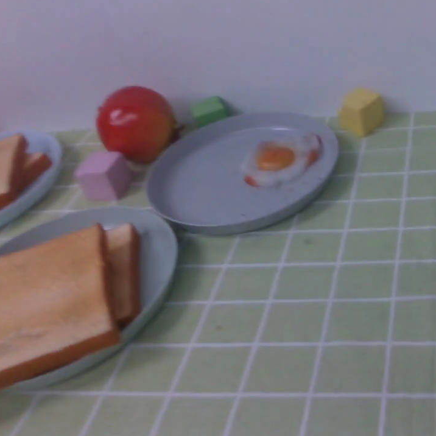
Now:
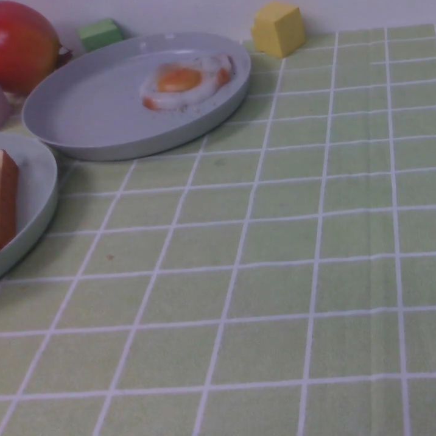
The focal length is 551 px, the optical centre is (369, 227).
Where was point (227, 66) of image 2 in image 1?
[316, 146]
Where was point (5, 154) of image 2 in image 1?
[132, 227]
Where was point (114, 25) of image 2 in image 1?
[220, 103]
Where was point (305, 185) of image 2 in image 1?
[381, 268]
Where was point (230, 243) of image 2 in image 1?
[316, 321]
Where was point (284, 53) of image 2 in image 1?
[365, 132]
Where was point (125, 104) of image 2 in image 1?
[228, 179]
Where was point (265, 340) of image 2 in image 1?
[345, 415]
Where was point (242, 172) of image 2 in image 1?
[326, 252]
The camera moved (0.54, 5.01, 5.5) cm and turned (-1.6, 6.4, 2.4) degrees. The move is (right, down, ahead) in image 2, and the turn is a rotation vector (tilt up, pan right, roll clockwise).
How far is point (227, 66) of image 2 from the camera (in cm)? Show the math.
Same point in image 1: (316, 146)
Lens distortion: small
Corrected for the turn = (316, 146) rotated by (1.6, -6.4, -2.4) degrees = (249, 132)
Shift in y = 132 - 66 = 66 px
Pixels from centre = 132 - 227 = -95 px
Depth = (focal length * move down - pixels from centre * move ahead) / shift = (551 * 5.01 - (-95) * 5.5) / 66 = (2760.51 - (-522.5)) / 66 = 3283.01 / 66 = 49.7 cm
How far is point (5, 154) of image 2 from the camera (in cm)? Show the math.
Same point in image 1: (132, 227)
Lens distortion: small
Corrected for the turn = (132, 227) rotated by (1.6, -6.4, -2.4) degrees = (55, 223)
Shift in y = 223 - 154 = 69 px
Pixels from centre = 223 - 227 = -4 px
Depth = (focal length * move down - pixels from centre * move ahead) / shift = (551 * 5.01 - (-4) * 5.5) / 69 = (2760.51 - (-22)) / 69 = 2782.51 / 69 = 40.3 cm
